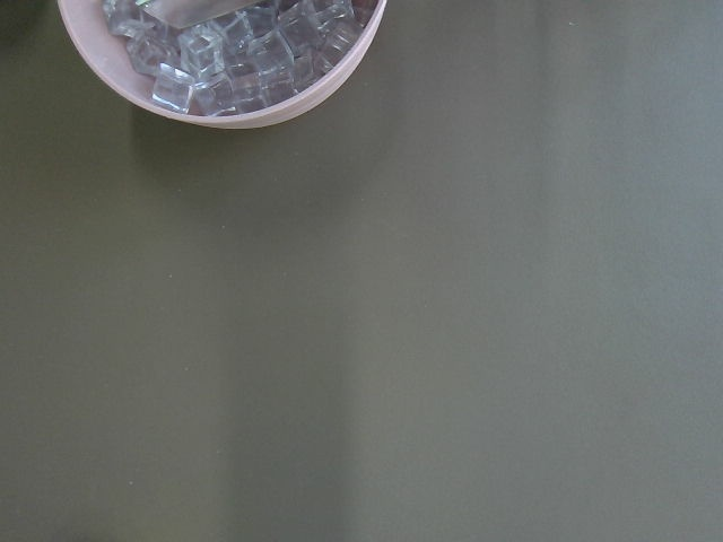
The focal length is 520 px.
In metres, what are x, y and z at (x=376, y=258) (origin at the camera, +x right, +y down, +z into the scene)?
(0.010, -0.008, 0.376)

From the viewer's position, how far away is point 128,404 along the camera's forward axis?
0.391 metres

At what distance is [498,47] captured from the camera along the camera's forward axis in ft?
1.217

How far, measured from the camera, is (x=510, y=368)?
0.366 meters

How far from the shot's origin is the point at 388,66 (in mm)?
378

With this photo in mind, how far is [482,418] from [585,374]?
7.7 cm

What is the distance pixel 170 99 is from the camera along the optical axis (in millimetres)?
328

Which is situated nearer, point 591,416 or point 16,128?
point 591,416

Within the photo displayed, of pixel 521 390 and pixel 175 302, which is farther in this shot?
pixel 175 302

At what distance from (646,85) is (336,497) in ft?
1.191

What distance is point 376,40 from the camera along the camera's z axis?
0.379m

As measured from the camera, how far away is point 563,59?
1.203 ft

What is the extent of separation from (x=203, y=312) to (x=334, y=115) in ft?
0.570

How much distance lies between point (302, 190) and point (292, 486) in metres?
0.215

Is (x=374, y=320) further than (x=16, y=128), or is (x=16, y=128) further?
(x=16, y=128)

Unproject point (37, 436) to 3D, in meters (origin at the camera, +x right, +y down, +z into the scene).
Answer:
(-0.248, 0.128, 0.397)

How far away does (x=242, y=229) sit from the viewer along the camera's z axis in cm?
38.6

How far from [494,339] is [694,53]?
241mm

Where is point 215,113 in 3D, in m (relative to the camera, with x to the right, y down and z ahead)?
(-0.096, -0.101, 0.338)

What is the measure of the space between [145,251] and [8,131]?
147 mm

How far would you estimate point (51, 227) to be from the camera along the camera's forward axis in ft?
1.310
